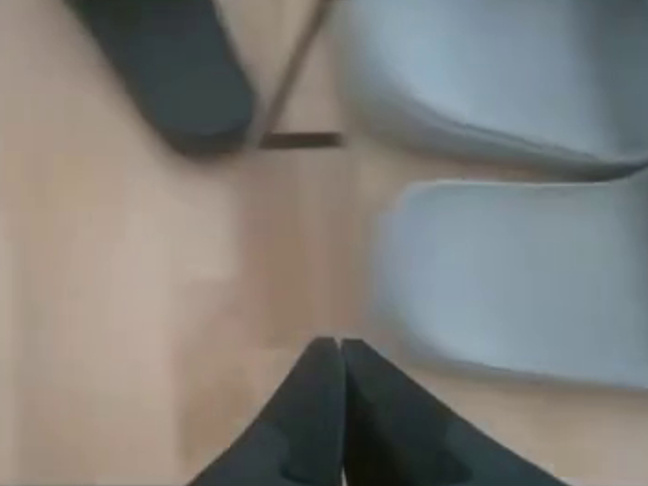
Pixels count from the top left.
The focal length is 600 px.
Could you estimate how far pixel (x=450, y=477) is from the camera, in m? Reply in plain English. Pixel (x=450, y=477) appears at a camera distance of 0.060 m.
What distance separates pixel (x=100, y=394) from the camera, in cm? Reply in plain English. Pixel (x=100, y=394) appears at a camera distance of 34.1 cm.
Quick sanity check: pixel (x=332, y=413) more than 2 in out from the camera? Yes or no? yes
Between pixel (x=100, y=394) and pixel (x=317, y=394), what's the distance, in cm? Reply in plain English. From pixel (x=100, y=394) to pixel (x=317, y=394) it is 30.0 cm.
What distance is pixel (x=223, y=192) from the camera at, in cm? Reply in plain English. In camera coordinates, pixel (x=223, y=192) has a depth of 40.3 cm.
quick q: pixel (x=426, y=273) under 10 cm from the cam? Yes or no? no
